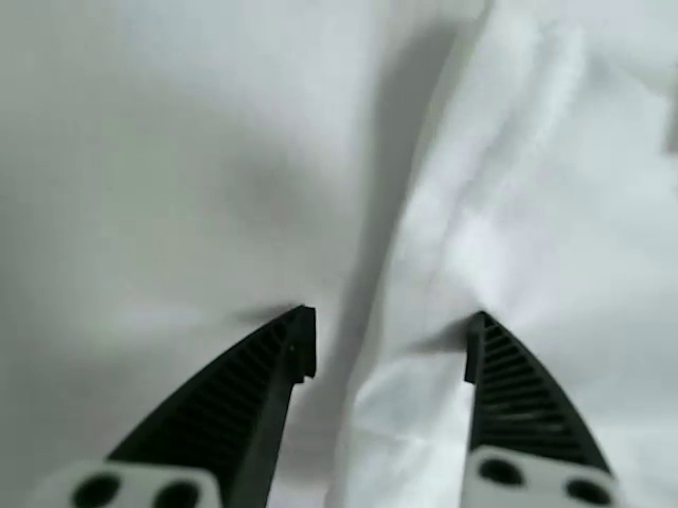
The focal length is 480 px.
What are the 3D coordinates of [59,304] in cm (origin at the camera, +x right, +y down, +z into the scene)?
(-7.5, 1.4, 12.9)

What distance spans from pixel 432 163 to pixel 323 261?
38 mm

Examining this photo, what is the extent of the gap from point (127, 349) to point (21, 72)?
7.4 cm

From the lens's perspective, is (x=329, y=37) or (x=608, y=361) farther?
(x=608, y=361)

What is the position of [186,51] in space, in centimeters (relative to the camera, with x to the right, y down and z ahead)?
(-3.4, -4.6, 10.9)

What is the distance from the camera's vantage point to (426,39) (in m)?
0.110

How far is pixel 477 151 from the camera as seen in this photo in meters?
0.118

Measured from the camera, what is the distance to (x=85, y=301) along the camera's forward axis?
12.9 cm

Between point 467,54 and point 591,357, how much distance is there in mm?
94

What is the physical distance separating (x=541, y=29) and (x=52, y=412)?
16.6cm

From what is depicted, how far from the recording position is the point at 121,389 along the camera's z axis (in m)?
0.138

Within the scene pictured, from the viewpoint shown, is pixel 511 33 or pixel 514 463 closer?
pixel 514 463

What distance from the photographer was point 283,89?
0.112 meters

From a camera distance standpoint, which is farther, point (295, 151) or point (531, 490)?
point (295, 151)

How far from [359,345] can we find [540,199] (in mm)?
62

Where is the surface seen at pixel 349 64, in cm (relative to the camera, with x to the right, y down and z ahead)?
(0.2, -4.4, 11.1)

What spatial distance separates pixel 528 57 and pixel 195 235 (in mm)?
92

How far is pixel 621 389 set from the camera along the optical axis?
0.475 ft

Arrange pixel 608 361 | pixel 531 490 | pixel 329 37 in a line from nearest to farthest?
pixel 531 490
pixel 329 37
pixel 608 361

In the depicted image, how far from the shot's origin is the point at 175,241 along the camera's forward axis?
0.124 metres

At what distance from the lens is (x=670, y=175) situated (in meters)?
0.119

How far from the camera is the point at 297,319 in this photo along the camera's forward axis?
0.124 metres

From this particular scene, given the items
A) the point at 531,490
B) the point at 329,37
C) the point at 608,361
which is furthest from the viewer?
the point at 608,361
